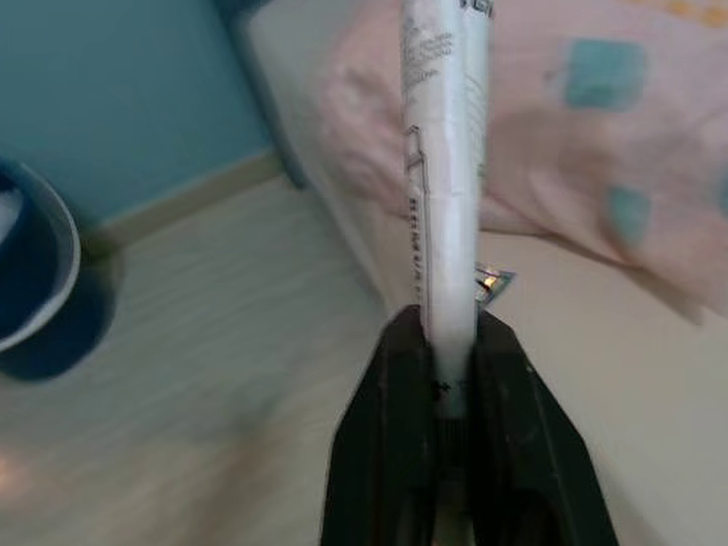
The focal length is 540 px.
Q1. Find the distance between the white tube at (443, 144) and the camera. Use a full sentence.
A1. The estimated depth of the white tube at (443, 144) from the camera is 3.4 inches.

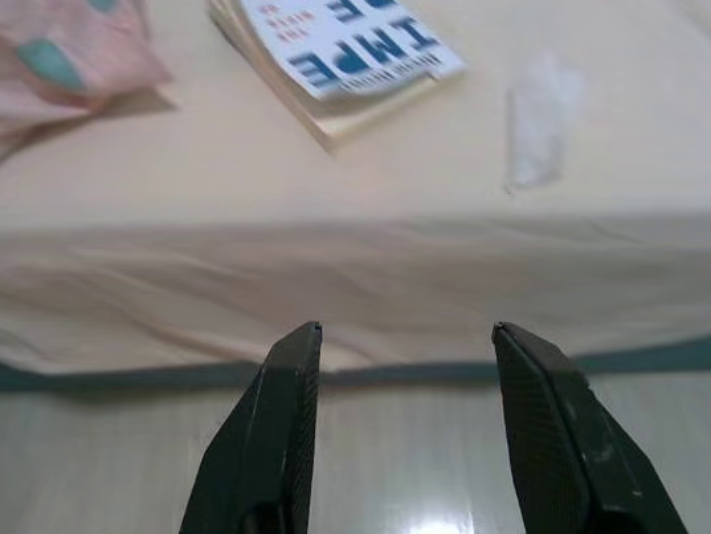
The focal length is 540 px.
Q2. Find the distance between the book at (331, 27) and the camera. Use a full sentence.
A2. The estimated depth of the book at (331, 27) from the camera is 17.1 inches.

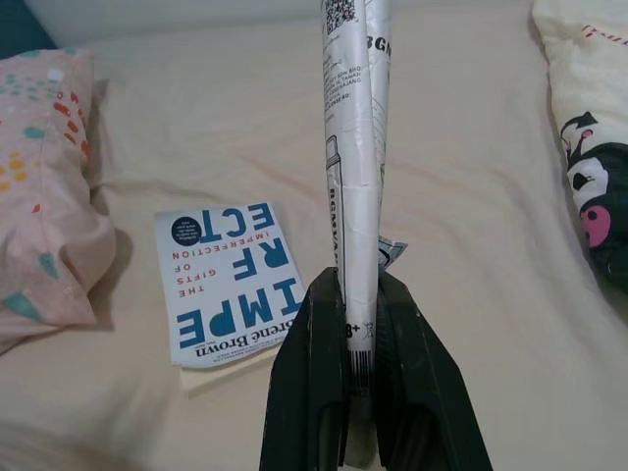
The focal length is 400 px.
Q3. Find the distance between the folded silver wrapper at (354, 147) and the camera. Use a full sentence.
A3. The estimated depth of the folded silver wrapper at (354, 147) from the camera is 3.5 inches.

